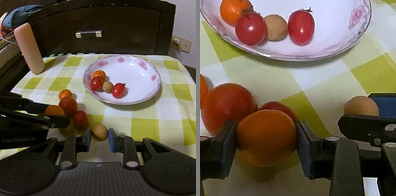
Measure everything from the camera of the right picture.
**In this image, which is closer: the tan fruit at (276,32) or the orange tangerine at (266,137)?**
The orange tangerine.

**need width of the oval cherry tomato at (301,27)**
0.025 m.

**Need the farther of the big red tomato at (228,108) and the oval cherry tomato at (301,27) from the camera.**
The oval cherry tomato.

**How far is the oval cherry tomato at (301,27) to the orange tangerine at (266,137)?**
0.139 m.

